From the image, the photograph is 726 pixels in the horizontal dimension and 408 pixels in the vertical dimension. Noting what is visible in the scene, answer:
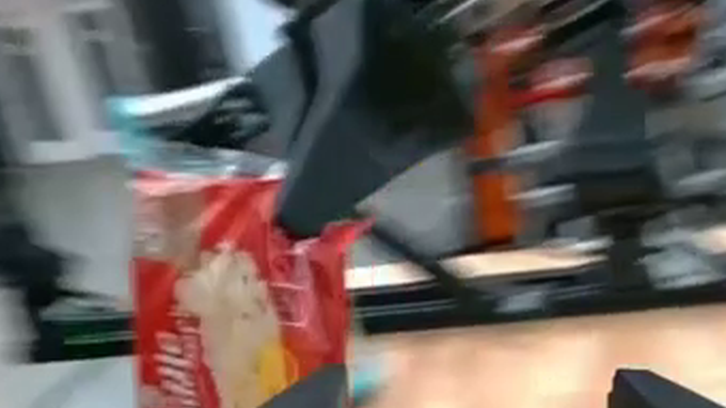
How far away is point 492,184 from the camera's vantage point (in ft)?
8.117

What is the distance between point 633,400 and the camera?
0.090 meters

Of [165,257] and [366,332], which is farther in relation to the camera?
[366,332]

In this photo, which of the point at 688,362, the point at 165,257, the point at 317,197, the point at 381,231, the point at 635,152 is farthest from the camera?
the point at 381,231

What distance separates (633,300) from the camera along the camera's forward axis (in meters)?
0.586

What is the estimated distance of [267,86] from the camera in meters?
0.272

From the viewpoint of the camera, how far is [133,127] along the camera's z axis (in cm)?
48.1

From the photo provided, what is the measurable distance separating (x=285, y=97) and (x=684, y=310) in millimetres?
453

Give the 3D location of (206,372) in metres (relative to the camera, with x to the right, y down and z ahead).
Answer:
(-0.050, 0.054, 0.219)

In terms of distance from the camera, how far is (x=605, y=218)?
0.603 m

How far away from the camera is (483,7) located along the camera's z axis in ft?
0.768

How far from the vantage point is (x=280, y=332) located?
0.675 feet

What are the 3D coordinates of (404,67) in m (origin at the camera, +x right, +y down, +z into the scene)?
(0.014, -0.045, 0.232)

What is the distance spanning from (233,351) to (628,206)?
463mm

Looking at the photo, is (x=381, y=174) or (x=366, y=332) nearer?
(x=381, y=174)

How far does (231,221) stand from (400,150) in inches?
2.36

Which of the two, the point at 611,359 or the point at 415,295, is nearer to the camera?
the point at 611,359

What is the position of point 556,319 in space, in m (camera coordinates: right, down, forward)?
(0.175, 0.104, 0.606)

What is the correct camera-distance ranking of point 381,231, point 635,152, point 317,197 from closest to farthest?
point 317,197 < point 635,152 < point 381,231

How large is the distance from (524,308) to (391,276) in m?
0.168

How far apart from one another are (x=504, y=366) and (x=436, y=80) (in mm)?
363

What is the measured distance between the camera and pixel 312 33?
0.825 feet

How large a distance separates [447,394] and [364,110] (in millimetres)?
350
